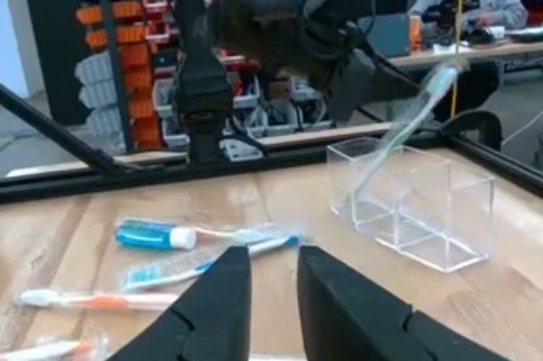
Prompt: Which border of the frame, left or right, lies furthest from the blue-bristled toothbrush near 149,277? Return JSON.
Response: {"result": "right"}

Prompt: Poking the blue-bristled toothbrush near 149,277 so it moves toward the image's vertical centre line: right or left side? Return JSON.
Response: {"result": "left"}

